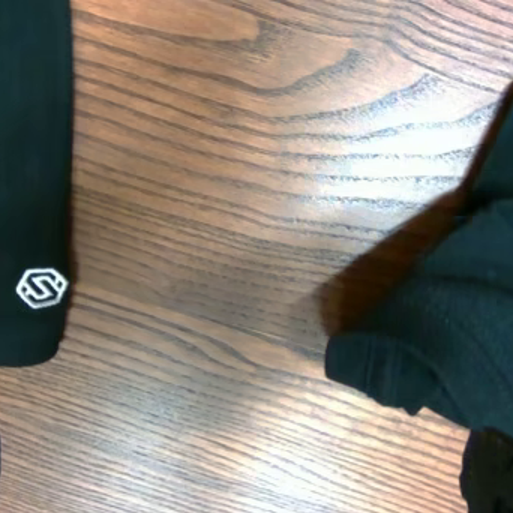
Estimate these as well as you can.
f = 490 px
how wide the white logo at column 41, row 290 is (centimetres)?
1.9 centimetres
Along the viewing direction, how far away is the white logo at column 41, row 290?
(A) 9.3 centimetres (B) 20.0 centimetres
(B)
